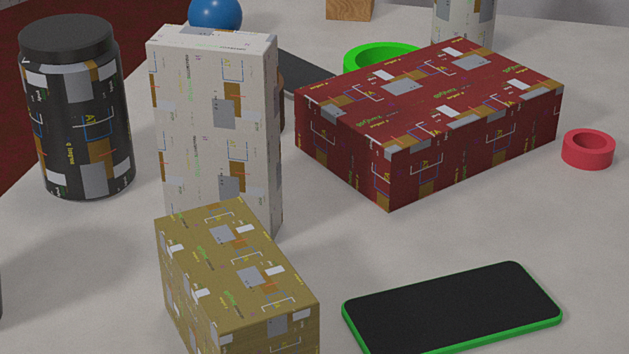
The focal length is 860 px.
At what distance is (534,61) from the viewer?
1013mm

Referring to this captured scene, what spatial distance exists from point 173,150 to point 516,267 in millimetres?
287

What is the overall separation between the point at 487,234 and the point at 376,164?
0.366 feet

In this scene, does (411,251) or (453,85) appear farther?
(453,85)

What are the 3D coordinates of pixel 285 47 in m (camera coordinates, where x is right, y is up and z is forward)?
(-0.036, 0.159, 1.051)

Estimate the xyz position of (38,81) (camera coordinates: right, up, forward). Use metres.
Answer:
(-0.226, 0.078, 0.703)

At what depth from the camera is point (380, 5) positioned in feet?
3.822

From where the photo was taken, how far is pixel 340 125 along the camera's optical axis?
2.529 ft

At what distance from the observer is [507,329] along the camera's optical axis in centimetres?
61.8

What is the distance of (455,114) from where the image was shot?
774mm

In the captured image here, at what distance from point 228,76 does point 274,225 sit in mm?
143

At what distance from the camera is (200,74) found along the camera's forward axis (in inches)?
25.22

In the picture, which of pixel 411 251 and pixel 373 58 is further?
pixel 373 58

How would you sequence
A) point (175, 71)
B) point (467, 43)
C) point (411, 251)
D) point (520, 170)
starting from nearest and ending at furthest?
point (175, 71)
point (411, 251)
point (520, 170)
point (467, 43)

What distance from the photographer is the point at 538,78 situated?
0.835 m

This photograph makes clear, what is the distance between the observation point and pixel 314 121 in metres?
0.805

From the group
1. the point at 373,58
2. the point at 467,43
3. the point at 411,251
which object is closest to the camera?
the point at 411,251

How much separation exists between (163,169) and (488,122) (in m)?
0.296

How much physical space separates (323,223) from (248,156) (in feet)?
0.359

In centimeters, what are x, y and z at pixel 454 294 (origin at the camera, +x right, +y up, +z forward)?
(10.6, -8.9, 65.0)

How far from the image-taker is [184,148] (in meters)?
0.681

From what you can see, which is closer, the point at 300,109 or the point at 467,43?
the point at 300,109

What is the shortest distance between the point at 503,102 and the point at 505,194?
0.087m
